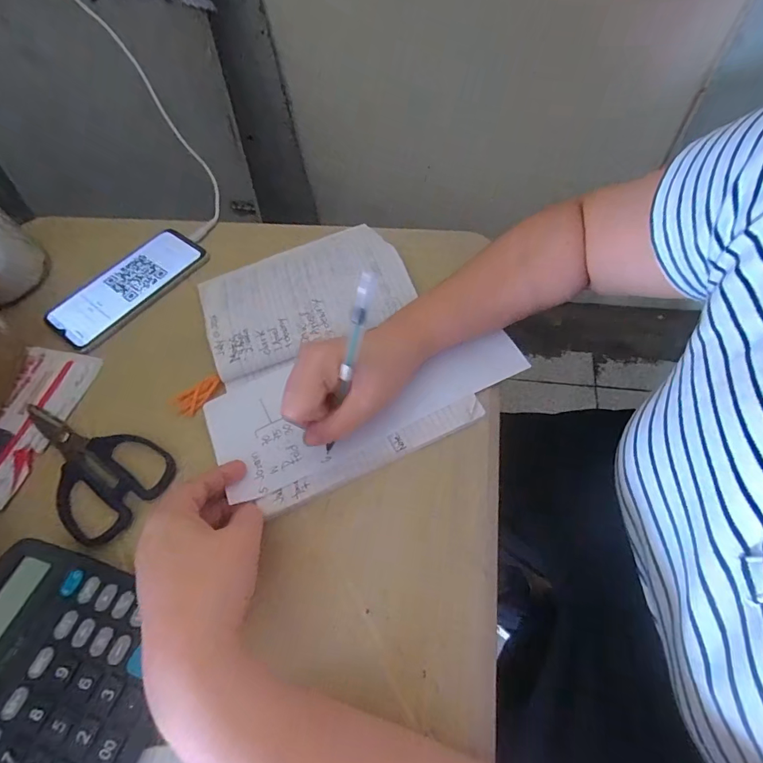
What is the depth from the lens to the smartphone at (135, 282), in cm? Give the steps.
Edge pixels: (60, 337), (192, 241)
True size across the view ≈ 17.3 cm
Size in the image = sqrt((192 - 60)^2 + (337 - 241)^2) = 163 px
Focal length ≈ 430 px
Depth = focal length * true size / size in the image = 430 * 17.3 / 163 = 45.6 cm
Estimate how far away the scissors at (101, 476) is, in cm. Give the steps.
Edge pixels: (27, 407), (175, 477)
True size across the view ≈ 13.6 cm
Size in the image = sqrt((175 - 27)^2 + (477 - 407)^2) = 164 px
Depth = focal length * true size / size in the image = 430 * 13.6 / 164 = 35.7 cm
